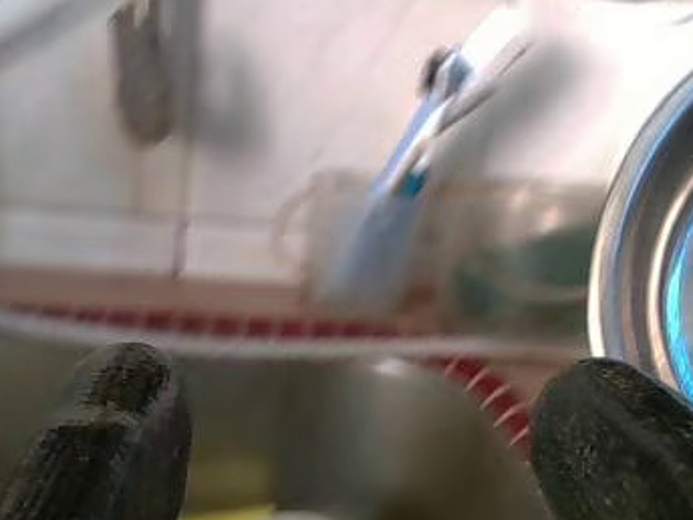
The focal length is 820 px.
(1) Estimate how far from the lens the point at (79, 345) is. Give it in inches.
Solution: It's about 17.3 in away.
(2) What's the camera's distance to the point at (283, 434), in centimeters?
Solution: Estimated at 48.1 cm.
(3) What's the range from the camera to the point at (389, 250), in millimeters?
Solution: I'd say 486 mm.
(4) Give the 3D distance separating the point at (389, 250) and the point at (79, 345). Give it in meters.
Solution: I get 0.186 m.
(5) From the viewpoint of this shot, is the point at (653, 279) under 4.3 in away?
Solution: no
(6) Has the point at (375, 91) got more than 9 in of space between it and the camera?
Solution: yes
